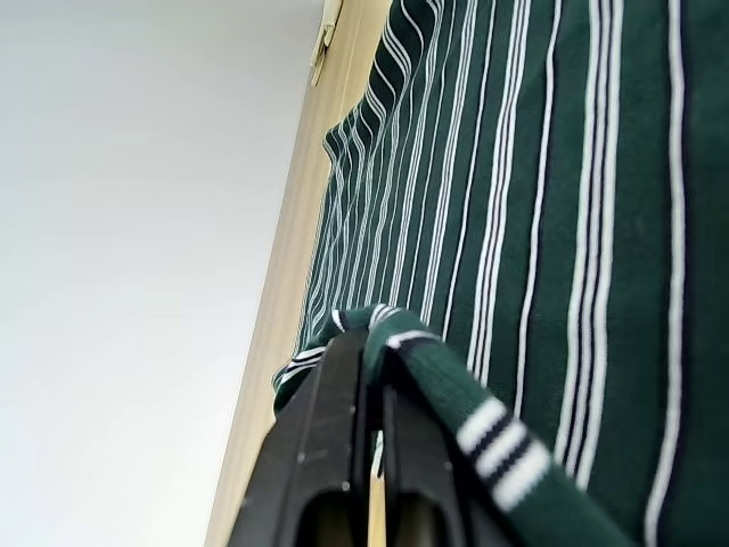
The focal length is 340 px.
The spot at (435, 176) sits 189 mm from the camera.
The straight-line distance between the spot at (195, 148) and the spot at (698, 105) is 750 mm.
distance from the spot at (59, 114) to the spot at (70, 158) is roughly 79 mm
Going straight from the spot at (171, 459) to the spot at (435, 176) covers 641 mm.
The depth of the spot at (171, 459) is 584 mm.
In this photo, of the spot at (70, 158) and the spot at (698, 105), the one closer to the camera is the spot at (698, 105).
